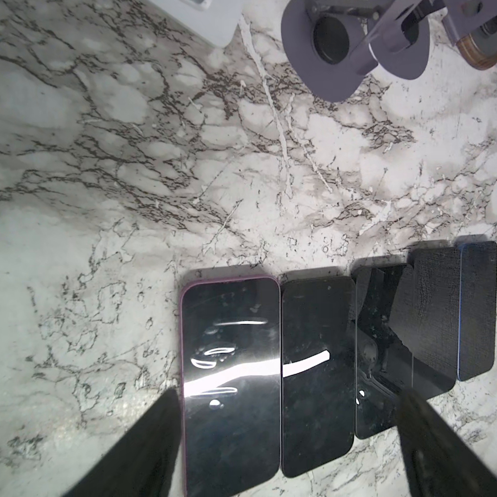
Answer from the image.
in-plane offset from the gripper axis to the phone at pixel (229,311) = Left 0.04 m; down 0.05 m.
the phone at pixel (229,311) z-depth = 0.21 m.
